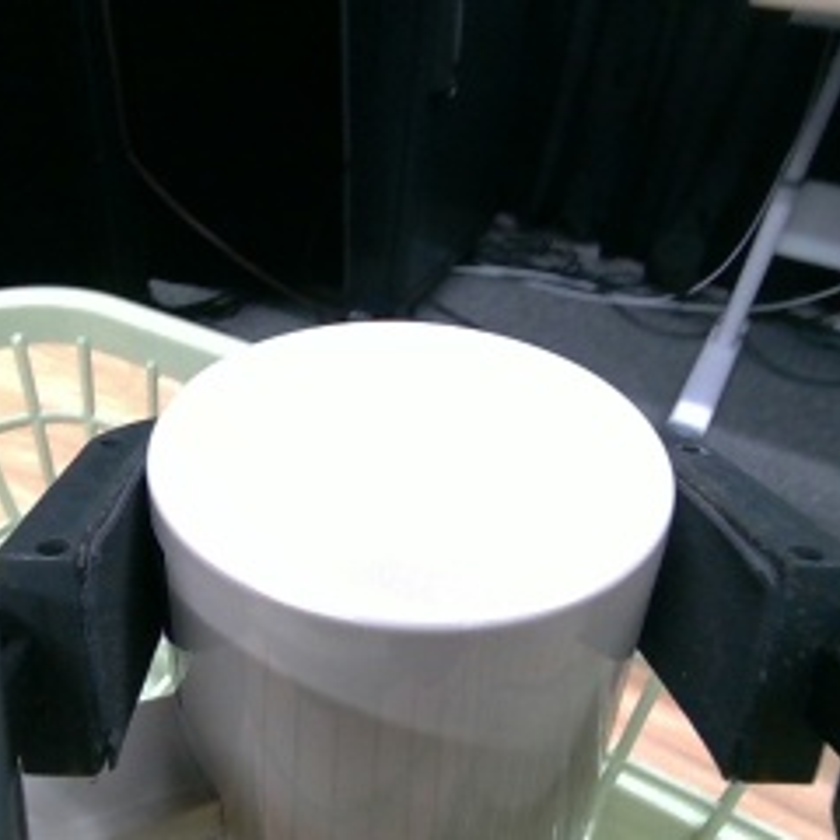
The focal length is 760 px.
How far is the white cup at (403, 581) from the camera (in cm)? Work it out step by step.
Actual size ≈ 4.8 cm
Opposite edges: (169, 581), (652, 581)
Size in pixels = 652 - 169 = 483 px
Depth = focal length * actual size / size in pixels = 760 * 4.8 / 483 = 7.6 cm
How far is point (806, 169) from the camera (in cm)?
141.8
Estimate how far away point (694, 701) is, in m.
0.082
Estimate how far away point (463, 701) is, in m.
0.069
